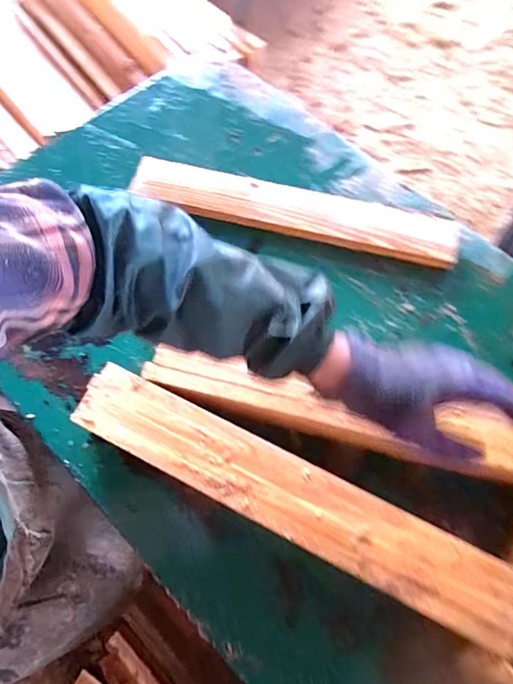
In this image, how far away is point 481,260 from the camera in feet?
2.186

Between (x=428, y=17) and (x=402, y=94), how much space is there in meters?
0.571

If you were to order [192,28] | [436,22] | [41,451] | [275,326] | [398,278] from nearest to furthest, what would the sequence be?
[275,326] < [41,451] < [398,278] < [192,28] < [436,22]

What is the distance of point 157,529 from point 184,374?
186mm

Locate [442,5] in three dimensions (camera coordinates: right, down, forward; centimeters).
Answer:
(92.9, -168.6, 223.6)

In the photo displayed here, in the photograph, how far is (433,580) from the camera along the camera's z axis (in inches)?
16.62

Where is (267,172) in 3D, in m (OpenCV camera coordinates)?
(0.018, -0.297, 0.765)

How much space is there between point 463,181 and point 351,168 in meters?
1.368

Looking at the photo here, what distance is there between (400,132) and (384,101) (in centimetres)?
19.1

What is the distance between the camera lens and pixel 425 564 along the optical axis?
0.428 m

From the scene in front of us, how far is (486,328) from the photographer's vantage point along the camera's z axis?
2.058 ft

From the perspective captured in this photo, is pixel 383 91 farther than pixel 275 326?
Yes

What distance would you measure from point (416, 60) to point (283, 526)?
2366 millimetres

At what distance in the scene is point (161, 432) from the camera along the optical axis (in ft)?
1.524

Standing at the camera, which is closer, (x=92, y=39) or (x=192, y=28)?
(x=92, y=39)

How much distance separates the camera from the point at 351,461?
60.3 centimetres

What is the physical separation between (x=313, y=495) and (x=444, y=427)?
0.158 metres

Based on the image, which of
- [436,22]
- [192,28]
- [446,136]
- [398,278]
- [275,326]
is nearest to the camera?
[275,326]

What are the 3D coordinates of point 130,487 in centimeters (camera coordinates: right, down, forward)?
(-15.2, 17.6, 51.1)

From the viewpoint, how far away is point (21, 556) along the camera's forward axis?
17.56 inches

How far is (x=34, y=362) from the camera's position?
560 mm

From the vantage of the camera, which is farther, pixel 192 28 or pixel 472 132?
pixel 472 132

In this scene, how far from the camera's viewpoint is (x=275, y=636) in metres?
0.472
